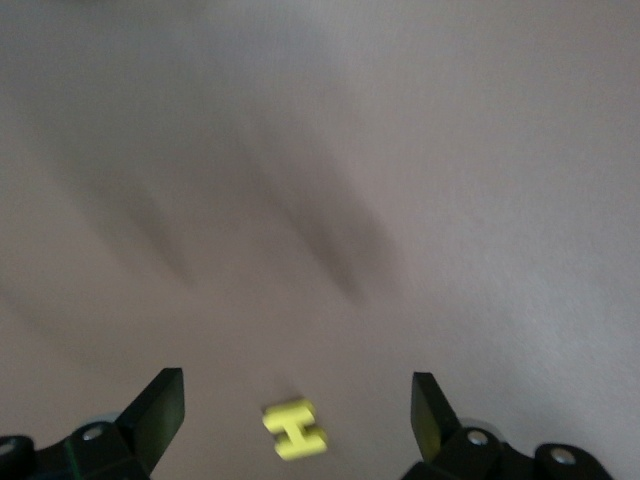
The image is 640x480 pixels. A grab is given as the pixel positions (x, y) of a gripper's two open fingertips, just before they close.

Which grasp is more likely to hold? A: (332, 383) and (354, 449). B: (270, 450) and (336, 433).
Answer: B

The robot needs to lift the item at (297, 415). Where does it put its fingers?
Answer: [[278, 394], [311, 458]]

